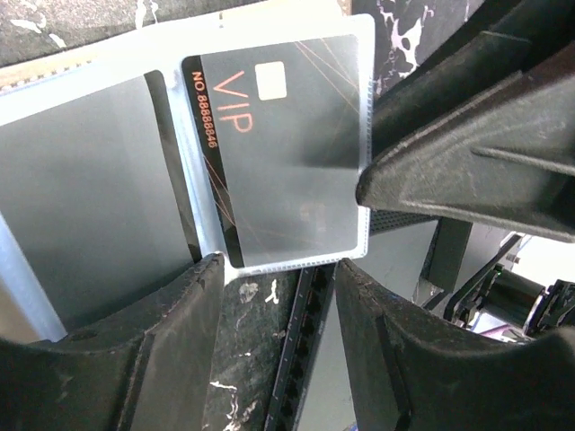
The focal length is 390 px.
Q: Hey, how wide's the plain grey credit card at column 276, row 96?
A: 5.4 centimetres
